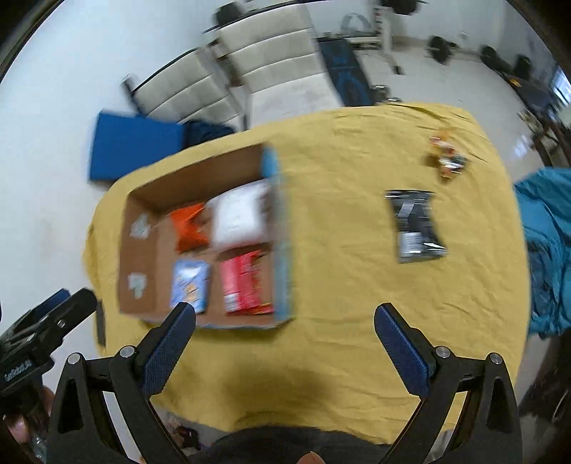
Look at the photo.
Relative to the camera, is the black flat sachet at <416, 225> farther off than the spot at pixel <132, 153>? Return a boolean.
=> false
How far is the small gold-and-red wrapped sweet at <446, 157> from where the picture was taken? Reply in plain English.
=> Roughly 283 mm.
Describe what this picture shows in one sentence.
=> A gripper's two dark fingers reach over a yellow surface holding an open cardboard box with four small colourful packets inside, with a dark packet and a small gold-and-red wrapped item lying to the right of the box.
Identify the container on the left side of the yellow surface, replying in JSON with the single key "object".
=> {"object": "open cardboard box"}
what is distance of the spot at pixel <232, 374> to the camera
Reply in plain English.
=> I'd say 341 mm.
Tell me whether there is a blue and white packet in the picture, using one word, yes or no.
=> Yes
Let me know the depth of the yellow cloth-covered bench at <339, 286>. Reply in plain English.
=> The depth is 330 mm.
